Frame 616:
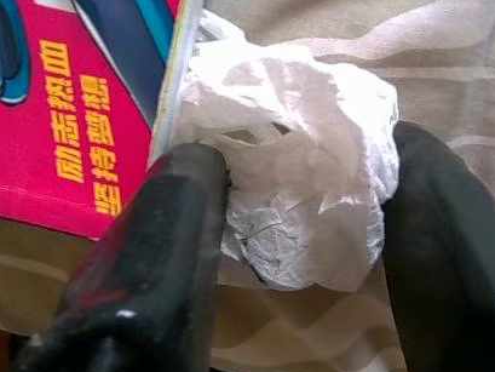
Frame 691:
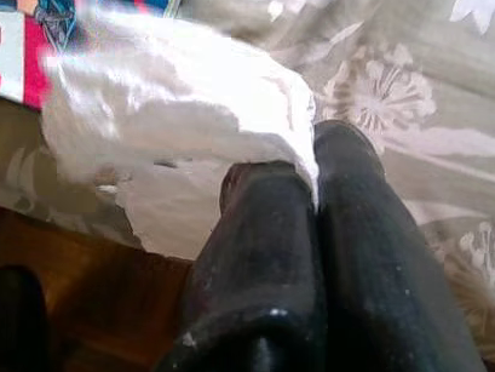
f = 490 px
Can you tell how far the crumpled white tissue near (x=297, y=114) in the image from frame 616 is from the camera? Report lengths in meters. That's 0.094 m.
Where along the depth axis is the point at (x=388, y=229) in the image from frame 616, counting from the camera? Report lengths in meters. I'd say 0.087 m.
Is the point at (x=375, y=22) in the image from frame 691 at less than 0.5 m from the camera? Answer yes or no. yes
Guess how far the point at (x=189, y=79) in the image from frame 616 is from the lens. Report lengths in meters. Maybe 0.100 m.
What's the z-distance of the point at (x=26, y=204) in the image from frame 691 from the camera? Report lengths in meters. Maybe 0.319 m.
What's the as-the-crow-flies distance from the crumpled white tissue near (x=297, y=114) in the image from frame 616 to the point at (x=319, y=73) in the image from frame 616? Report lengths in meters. 0.010 m
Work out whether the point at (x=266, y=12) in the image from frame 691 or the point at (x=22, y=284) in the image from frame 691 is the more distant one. That would be the point at (x=22, y=284) in the image from frame 691.
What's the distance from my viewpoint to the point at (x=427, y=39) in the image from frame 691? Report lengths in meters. I'd say 0.257 m.
